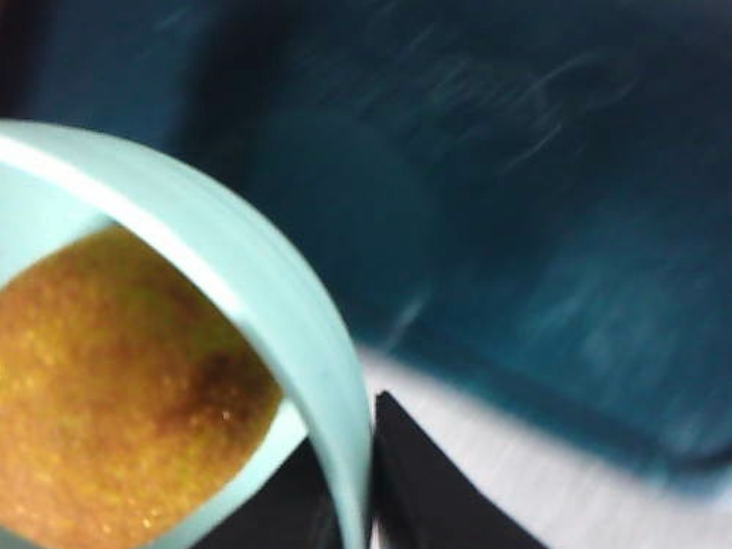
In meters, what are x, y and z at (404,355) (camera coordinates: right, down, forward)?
(0.012, 0.025, 0.205)

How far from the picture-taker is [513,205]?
0.626 feet

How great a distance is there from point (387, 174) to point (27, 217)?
0.100 m

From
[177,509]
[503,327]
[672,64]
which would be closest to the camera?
[177,509]

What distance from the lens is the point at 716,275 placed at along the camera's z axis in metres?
0.187

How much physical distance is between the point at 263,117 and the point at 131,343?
10.4 cm

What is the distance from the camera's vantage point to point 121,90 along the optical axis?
19.9 centimetres

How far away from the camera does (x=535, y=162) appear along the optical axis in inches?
7.37

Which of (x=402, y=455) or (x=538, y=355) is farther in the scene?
(x=538, y=355)

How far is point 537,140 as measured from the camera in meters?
0.186

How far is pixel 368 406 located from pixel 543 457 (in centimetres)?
12.7

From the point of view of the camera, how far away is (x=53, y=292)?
4.29 inches

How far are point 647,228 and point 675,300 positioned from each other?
0.023m

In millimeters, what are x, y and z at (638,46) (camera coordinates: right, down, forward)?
(73, -61, 177)

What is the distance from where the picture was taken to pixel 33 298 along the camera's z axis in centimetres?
10.9

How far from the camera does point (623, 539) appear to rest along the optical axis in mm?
214

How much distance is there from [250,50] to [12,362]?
117 millimetres

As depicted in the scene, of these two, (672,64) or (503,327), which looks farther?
(503,327)

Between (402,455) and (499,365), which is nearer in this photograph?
(402,455)

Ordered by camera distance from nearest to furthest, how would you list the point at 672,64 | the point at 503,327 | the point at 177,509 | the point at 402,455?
1. the point at 402,455
2. the point at 177,509
3. the point at 672,64
4. the point at 503,327

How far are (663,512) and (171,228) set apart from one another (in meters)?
0.196

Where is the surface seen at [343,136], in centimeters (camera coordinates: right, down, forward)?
(-0.7, -4.1, 19.3)

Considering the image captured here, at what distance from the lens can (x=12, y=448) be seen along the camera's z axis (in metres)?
0.111
